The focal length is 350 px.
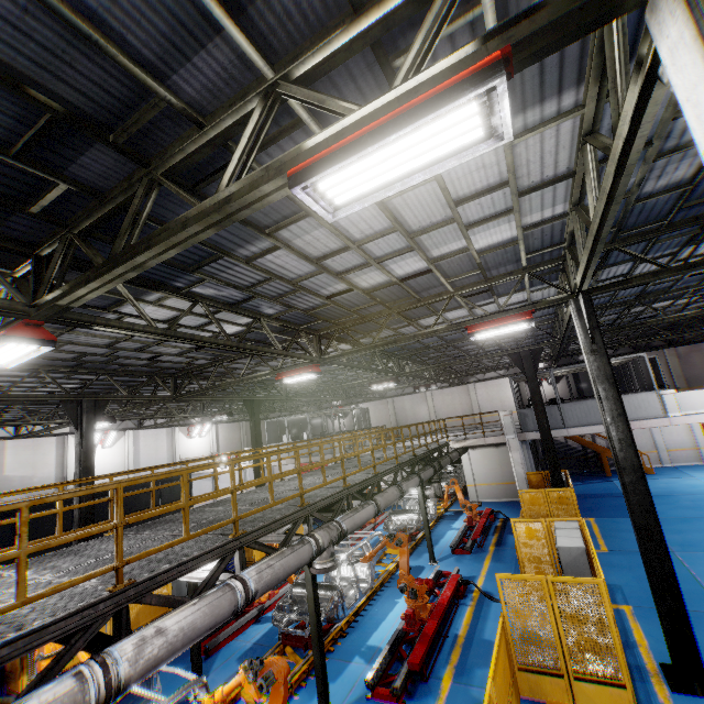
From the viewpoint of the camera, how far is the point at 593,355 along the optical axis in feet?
26.6

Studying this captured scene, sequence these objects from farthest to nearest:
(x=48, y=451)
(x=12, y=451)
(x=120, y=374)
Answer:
1. (x=48, y=451)
2. (x=12, y=451)
3. (x=120, y=374)

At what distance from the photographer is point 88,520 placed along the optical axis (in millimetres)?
11422

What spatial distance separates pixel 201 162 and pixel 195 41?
4.66ft

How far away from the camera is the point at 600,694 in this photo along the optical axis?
6602 mm

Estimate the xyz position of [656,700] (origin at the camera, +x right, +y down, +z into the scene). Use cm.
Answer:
(572, 654, 662)

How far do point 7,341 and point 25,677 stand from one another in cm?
962

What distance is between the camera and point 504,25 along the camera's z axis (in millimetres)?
2303

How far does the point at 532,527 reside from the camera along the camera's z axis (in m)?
10.8

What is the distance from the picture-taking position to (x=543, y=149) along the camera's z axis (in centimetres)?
495

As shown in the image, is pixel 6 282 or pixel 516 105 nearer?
pixel 516 105

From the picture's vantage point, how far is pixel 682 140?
519 cm

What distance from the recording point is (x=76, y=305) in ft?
16.4

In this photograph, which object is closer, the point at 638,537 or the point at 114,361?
the point at 638,537

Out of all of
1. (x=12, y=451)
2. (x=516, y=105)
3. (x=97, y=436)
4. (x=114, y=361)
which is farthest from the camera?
(x=97, y=436)

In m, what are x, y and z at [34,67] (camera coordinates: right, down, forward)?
(-2.75, -2.46, 3.04)

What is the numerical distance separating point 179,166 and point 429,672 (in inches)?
435

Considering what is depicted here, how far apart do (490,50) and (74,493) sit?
6090mm

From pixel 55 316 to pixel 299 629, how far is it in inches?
406

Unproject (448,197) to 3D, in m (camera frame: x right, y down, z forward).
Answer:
(1.54, -2.47, 5.62)

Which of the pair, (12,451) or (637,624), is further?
(12,451)

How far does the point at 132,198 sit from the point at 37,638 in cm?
511

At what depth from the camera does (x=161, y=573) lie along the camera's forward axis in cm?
495
